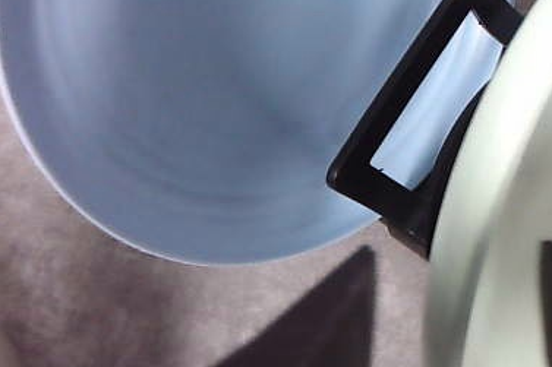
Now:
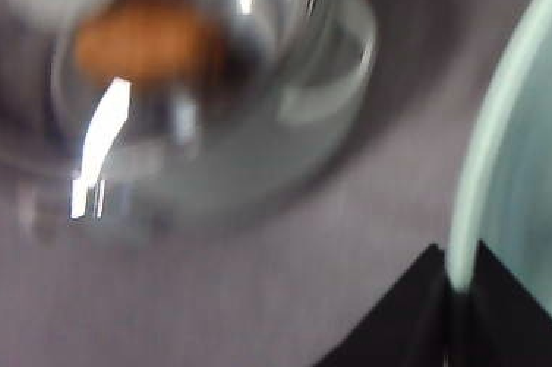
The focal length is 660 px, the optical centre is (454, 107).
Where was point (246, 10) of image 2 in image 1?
out of view
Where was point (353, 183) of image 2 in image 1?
out of view
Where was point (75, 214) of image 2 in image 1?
out of view
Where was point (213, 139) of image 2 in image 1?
out of view
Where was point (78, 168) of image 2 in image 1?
out of view
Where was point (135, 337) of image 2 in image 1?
out of view
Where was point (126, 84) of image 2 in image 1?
out of view
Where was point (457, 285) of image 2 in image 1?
on the gripper
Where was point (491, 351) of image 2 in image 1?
on the gripper
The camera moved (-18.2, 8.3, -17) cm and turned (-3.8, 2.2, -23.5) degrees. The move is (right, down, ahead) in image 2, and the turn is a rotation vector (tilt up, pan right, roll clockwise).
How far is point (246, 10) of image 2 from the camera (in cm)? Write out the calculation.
Same point in image 1: out of view, so can't triangulate
Depth by eye ≈ 48.3 cm
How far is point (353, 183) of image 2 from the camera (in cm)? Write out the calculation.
Same point in image 1: out of view, so can't triangulate
Depth by eye ≈ 45.7 cm
